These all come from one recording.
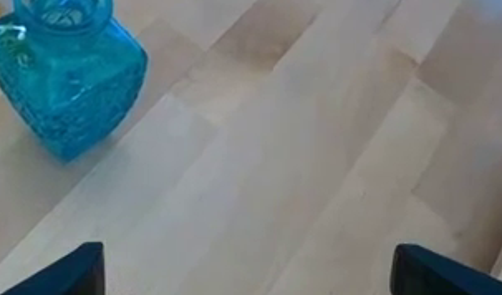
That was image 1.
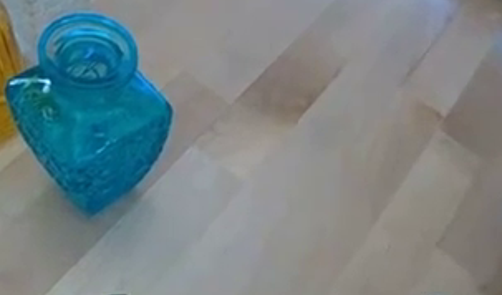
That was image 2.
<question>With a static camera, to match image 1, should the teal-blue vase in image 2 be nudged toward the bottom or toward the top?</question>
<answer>toward the top</answer>
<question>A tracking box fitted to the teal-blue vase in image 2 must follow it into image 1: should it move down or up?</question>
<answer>up</answer>
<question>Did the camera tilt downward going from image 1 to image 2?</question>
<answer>no</answer>
